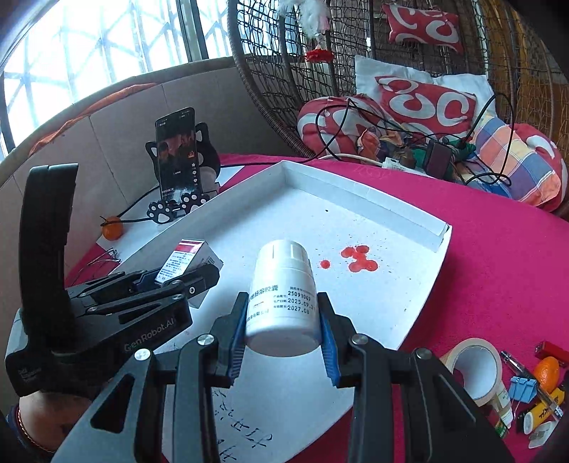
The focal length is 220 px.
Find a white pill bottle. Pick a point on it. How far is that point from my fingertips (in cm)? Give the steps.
Where the fingertips would meet: pixel (284, 301), depth ~ 12.9 cm
White pill bottle: pixel (283, 319), depth ~ 8.5 cm
Ahead = object depth - fingertip depth = 8.5 - 12.9 = -4.4 cm
Right of the fingertips ~ -0.1 cm
Down from the fingertips ~ -0.5 cm
Distance = sqrt(ahead**2 + right**2 + down**2) = sqrt((-4.4)**2 + (-0.1)**2 + (-0.5)**2) = 4.4 cm
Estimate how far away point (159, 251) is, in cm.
24.1
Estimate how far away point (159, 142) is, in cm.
28.9
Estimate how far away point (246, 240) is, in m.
0.26
